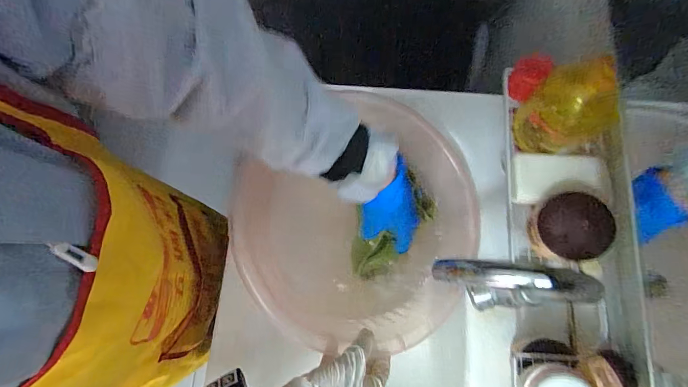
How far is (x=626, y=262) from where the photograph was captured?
1.267 feet

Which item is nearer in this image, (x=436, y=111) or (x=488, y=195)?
(x=488, y=195)

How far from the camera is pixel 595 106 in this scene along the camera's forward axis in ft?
1.154

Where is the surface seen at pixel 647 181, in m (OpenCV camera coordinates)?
(0.337, -0.013, 0.398)

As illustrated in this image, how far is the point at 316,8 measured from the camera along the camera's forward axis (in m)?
0.735

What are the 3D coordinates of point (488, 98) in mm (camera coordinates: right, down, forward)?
(234, -155, 583)

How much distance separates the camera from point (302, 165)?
34.0 centimetres

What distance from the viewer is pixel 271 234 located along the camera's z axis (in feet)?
1.836

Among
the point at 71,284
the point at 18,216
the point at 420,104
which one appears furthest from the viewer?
the point at 420,104

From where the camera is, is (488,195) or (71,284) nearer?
(71,284)

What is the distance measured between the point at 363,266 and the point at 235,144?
1.048 feet

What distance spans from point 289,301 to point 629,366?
0.417 metres

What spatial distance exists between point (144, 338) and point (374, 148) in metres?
0.294

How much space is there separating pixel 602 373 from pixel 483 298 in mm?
141

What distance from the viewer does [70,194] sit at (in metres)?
0.202

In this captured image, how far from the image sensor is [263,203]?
1.803 feet

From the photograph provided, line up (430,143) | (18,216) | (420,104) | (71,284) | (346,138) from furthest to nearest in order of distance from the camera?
(420,104)
(430,143)
(346,138)
(71,284)
(18,216)

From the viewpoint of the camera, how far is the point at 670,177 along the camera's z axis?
1.226 ft

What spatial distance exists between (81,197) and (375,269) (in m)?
0.426

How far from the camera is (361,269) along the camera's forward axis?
0.565 m

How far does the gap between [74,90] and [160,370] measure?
1.407ft

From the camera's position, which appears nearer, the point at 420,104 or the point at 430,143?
the point at 430,143

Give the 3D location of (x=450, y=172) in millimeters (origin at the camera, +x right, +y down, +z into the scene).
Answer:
(161, -31, 545)
